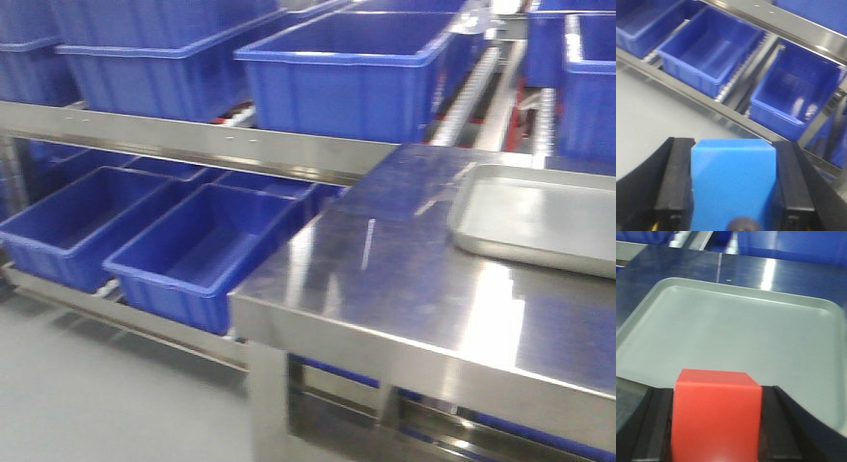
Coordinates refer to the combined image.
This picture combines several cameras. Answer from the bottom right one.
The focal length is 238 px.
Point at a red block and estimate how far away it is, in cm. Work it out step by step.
Pixel: (715, 416)
Edge pixels: (672, 415), (760, 419)
Size in pixels = √((760 − 672)² + (419 − 415)²) = 88 px
Physical size ≈ 3.4 cm
Depth = focal length × physical size / size in pixels = 238 × 3.4 / 88 = 9.2 cm
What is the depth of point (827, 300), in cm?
39.0
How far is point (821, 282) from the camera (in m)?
0.440
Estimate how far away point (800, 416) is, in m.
0.086
